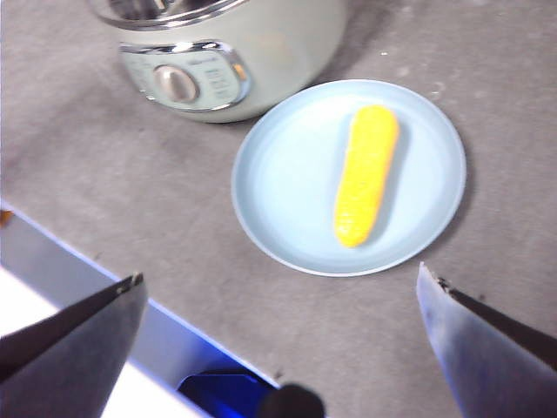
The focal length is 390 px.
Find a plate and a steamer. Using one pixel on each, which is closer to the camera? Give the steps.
Plate: at (278, 183), depth ~ 37.4 cm
Steamer: at (218, 52), depth ~ 32.5 cm
Depths: 32.5 < 37.4
Closer: steamer
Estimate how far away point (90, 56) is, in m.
0.557
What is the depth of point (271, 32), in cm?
33.5
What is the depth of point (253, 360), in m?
0.307
